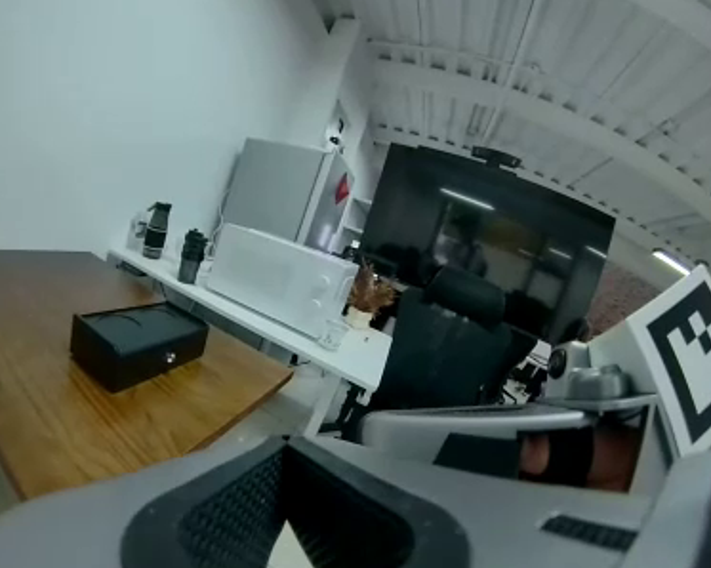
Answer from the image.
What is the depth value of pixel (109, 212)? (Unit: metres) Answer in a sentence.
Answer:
The camera sees pixel (109, 212) at a depth of 0.88 m.
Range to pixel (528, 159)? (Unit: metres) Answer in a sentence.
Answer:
Pixel (528, 159) sits 3.39 m from the camera.
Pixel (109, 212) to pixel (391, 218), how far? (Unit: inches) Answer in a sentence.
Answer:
Going straight from pixel (109, 212) to pixel (391, 218) covers 52 in.
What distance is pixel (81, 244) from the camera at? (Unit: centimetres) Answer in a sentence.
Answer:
The distance between the lens and pixel (81, 244) is 79 cm.
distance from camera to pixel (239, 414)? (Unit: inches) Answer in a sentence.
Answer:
From where the picture was taken, pixel (239, 414) is about 18 in away.
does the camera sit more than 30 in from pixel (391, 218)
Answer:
yes
